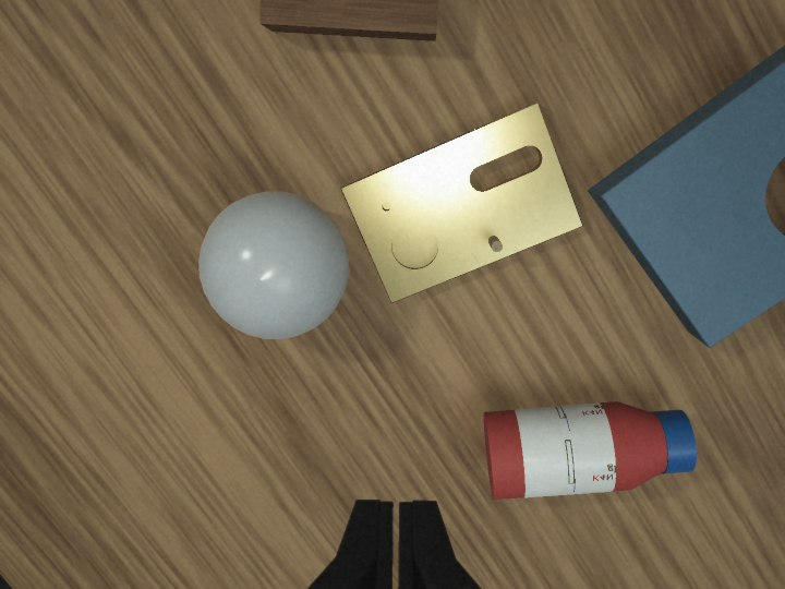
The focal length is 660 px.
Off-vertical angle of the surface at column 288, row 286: 67°
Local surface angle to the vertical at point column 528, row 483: 75°
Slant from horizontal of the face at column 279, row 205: 64°
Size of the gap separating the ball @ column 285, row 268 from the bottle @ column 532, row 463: 9 centimetres
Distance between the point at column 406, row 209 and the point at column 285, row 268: 8 centimetres
